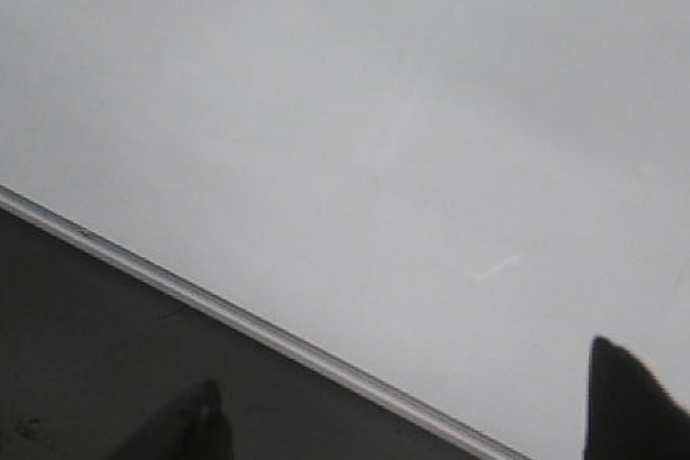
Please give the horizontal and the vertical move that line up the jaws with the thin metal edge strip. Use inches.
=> 1.6 inches to the right and 8.7 inches down.
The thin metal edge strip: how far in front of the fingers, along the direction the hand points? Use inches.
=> ~11.6 inches.
